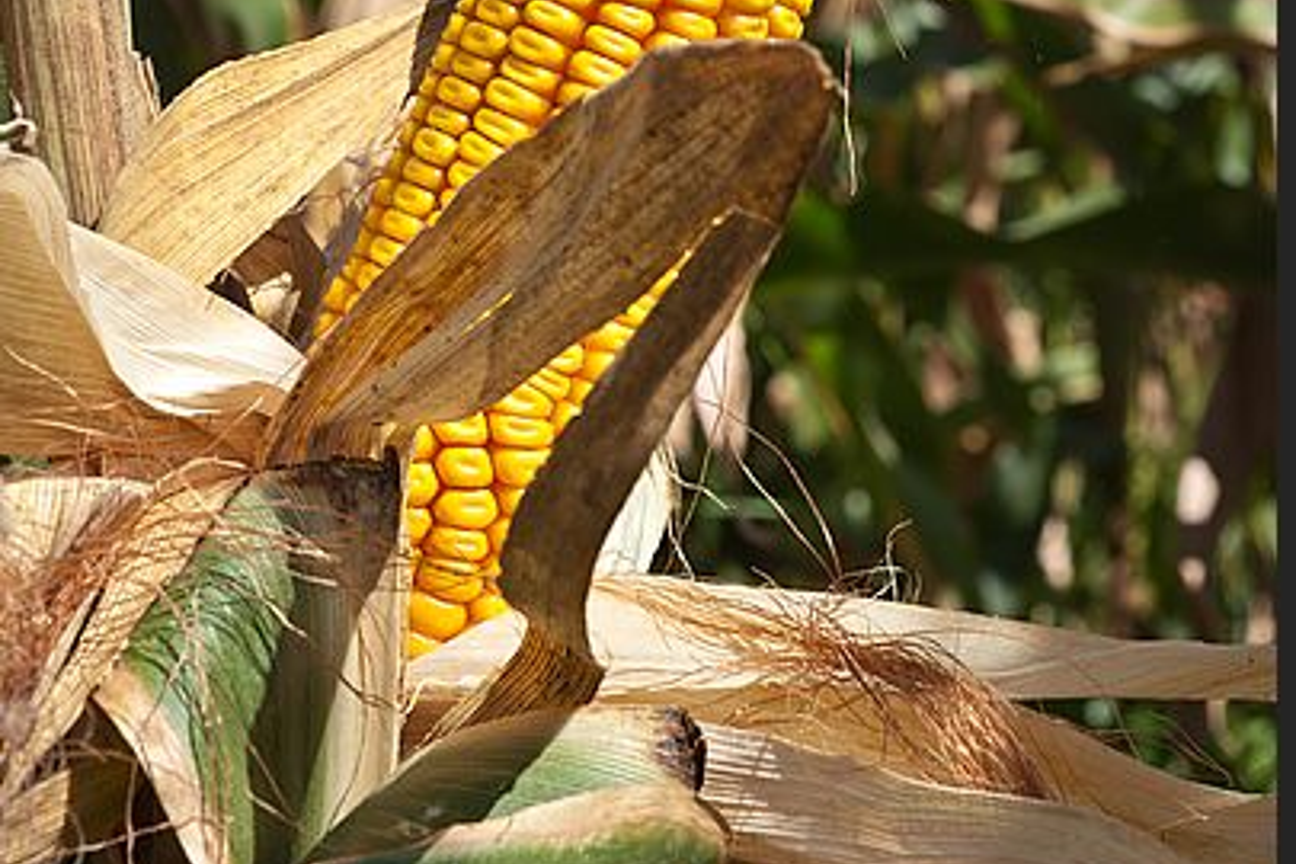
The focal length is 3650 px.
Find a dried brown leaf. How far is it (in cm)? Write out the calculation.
Location: (561, 235)
Edges: (273, 446), (811, 56)
Size in the image = sqrt((811 - 273)^2 + (446 - 56)^2) = 664 px
Actual size ≈ 8.0 cm
Depth = focal length * actual size / size in the image = 3650 * 8.0 / 664 = 44.0 cm
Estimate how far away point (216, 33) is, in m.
0.88
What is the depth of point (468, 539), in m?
0.49
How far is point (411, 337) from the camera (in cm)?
46.0
